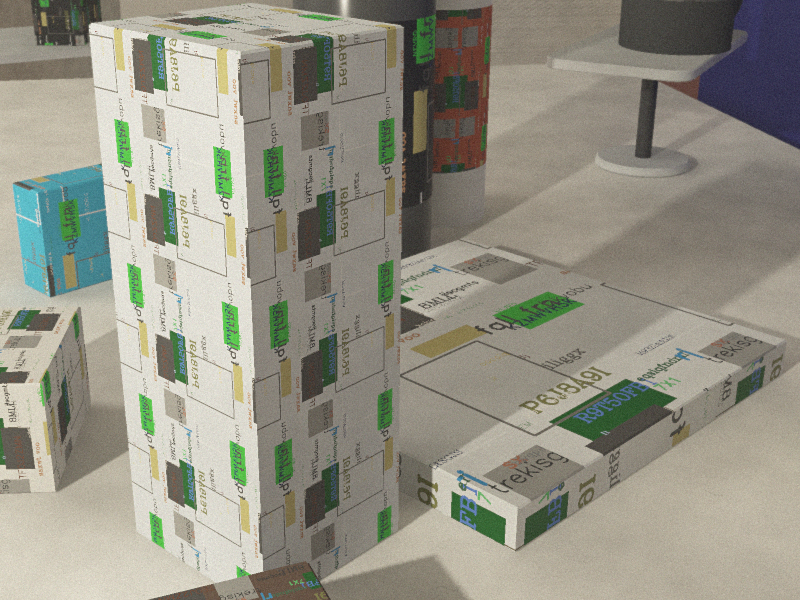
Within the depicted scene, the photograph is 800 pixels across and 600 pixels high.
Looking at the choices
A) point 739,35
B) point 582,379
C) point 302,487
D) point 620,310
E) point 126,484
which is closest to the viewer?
point 302,487

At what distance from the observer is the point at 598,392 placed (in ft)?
1.684

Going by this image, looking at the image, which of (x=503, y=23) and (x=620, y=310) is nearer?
(x=620, y=310)

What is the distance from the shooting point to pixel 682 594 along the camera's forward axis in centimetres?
40.9

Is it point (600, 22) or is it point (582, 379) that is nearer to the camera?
point (582, 379)

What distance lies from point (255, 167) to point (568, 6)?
1.382 metres

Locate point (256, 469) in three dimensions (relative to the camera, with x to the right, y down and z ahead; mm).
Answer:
(-48, 57, 374)

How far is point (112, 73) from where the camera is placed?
0.365 m

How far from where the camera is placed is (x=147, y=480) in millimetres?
424

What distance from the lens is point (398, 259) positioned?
1.309 feet

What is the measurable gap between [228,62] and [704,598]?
25.3 cm

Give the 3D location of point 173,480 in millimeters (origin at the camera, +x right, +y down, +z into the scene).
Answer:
(-83, 66, 412)

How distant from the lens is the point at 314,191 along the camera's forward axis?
0.358m

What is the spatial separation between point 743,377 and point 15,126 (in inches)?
29.73

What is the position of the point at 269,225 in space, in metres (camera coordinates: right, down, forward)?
(-0.040, -0.023, 0.347)

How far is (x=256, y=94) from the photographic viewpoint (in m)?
0.329

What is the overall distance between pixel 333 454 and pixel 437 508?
7.5 centimetres

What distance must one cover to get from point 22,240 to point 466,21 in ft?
1.032

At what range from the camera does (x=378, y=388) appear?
1.345 feet

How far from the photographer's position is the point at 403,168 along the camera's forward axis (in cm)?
68.9

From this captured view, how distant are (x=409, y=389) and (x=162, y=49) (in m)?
0.221

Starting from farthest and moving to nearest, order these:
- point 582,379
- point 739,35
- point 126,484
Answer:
point 739,35 > point 582,379 > point 126,484
